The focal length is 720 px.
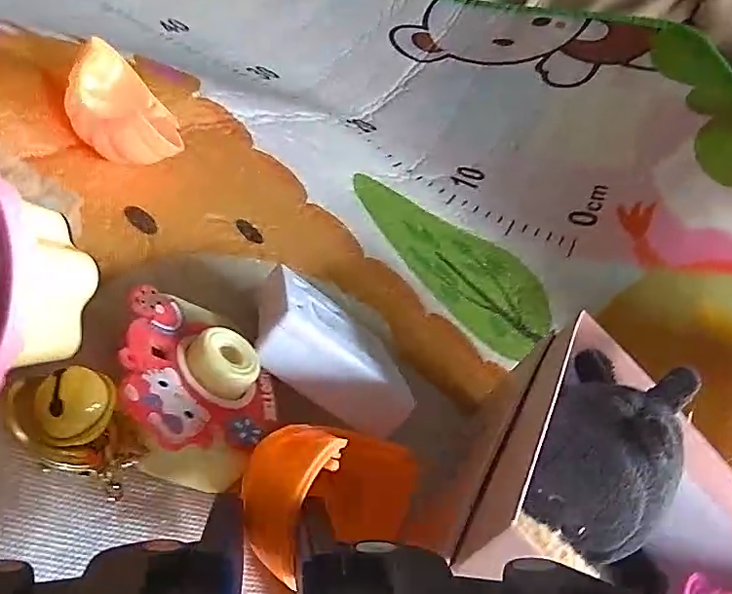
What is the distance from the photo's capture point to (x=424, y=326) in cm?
35.5

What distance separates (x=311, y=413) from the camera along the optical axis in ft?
0.70

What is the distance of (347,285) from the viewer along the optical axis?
13.07 inches

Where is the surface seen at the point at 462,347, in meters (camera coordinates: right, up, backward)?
(0.049, -0.025, -0.369)

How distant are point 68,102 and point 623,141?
1.457 feet

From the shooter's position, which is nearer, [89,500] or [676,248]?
[89,500]

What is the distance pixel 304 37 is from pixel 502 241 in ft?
1.00

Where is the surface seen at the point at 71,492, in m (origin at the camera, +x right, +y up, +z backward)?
(-0.067, -0.045, -0.153)

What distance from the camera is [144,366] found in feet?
0.56

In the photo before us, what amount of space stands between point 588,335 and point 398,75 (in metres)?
0.42

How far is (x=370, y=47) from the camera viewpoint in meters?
0.68

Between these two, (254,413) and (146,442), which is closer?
(146,442)

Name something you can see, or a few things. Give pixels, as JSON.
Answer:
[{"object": "pink box", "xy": [508, 453]}]

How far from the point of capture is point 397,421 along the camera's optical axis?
0.21m

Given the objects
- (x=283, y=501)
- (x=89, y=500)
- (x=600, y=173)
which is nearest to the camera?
(x=283, y=501)

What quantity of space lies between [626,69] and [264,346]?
53.4 centimetres

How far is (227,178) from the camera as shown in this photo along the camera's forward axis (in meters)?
0.33

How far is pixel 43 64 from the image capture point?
0.924 ft
